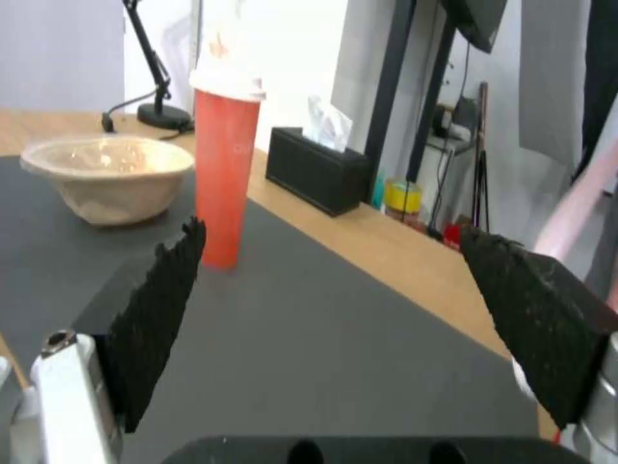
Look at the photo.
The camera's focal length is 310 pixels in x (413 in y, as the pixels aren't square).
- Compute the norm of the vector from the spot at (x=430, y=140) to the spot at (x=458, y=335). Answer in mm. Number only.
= 1373
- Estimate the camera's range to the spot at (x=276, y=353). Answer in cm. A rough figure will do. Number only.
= 36
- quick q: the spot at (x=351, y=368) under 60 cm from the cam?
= yes
